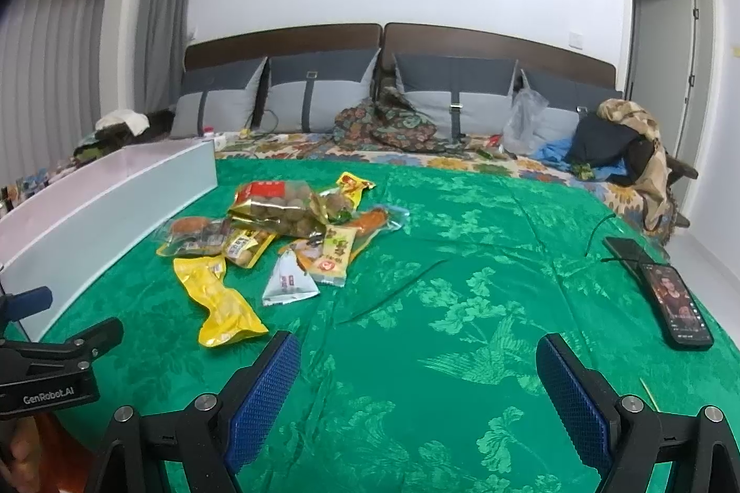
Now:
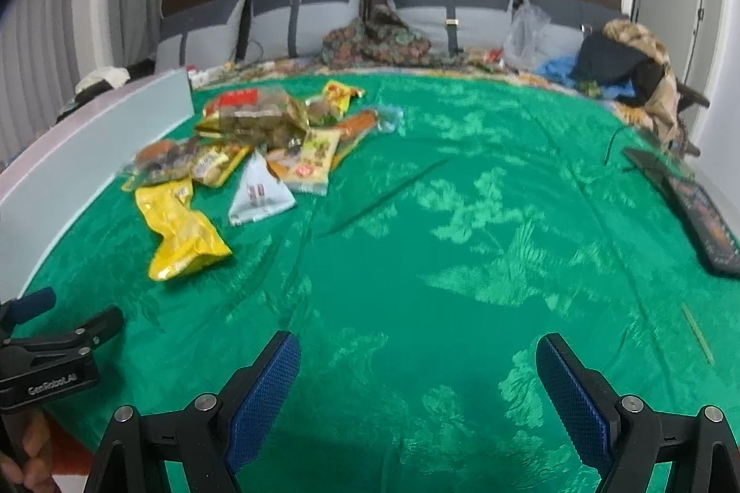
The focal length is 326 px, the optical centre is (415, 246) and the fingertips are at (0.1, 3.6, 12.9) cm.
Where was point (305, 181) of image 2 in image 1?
[327, 274]
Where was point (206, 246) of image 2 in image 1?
[246, 323]
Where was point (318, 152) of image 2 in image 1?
[338, 249]
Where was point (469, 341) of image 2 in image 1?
[456, 410]
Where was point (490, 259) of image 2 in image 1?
[476, 348]
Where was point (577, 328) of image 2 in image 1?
[543, 402]
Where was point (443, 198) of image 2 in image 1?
[440, 296]
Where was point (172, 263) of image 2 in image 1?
[218, 334]
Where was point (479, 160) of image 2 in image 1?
[472, 260]
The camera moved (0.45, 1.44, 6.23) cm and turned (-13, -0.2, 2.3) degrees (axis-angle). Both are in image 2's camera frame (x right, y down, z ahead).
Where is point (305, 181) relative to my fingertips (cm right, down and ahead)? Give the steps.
Match in image 1: (327, 274)
Lens distortion: too large to triangulate
Depth ≈ 26.4 cm
Right of the camera ≈ -9.4 cm
Down from the camera ≈ -5.6 cm
From the fingertips = (right, down, depth) - fingertips = (-9.4, -5.6, 26.4) - (0.1, 3.6, 12.9) = (-9.5, -9.2, 13.5) cm
Would the fingertips close on that exact spot? no
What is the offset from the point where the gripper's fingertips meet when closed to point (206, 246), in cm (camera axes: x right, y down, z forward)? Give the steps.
Match in image 1: (246, 323)
Lens distortion: too large to triangulate
Depth ≈ 19.2 cm
Right of the camera ≈ -14.5 cm
Down from the camera ≈ 0.0 cm
From the fingertips = (right, down, depth) - fingertips = (-14.5, 0.0, 19.2) - (0.1, 3.6, 12.9) = (-14.6, -3.6, 6.3) cm
Would the fingertips close on that exact spot? no
